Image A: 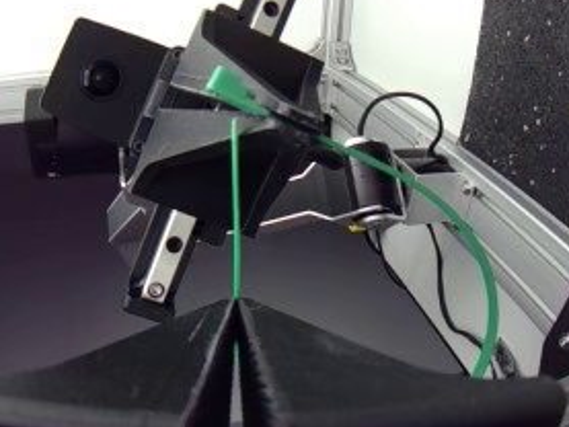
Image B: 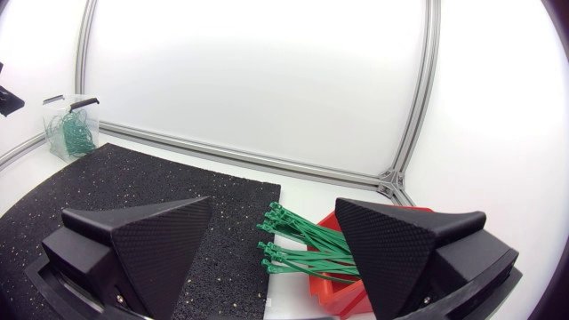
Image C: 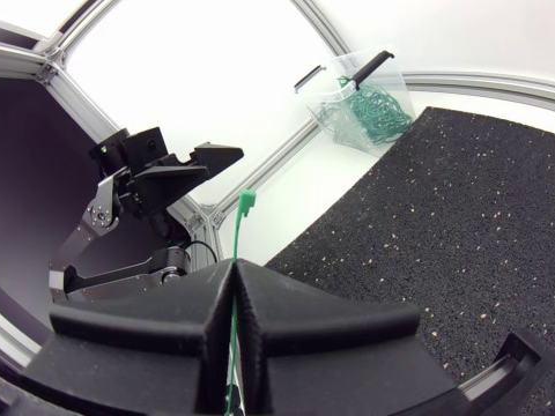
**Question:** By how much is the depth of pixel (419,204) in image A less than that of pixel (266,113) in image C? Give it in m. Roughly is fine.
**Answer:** 0.33 m

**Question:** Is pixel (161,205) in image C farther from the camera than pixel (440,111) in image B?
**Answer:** No

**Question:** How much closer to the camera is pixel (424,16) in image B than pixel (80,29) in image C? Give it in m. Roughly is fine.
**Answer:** 0.06 m

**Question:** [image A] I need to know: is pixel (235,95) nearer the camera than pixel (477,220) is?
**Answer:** Yes

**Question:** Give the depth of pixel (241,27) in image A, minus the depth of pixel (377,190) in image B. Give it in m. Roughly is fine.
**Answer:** -0.43 m

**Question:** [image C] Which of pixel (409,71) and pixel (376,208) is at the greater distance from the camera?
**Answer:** Pixel (409,71)

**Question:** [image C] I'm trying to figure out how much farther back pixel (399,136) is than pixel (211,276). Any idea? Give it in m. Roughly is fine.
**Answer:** 0.42 m

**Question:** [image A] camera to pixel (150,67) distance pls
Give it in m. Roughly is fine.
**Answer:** 0.18 m

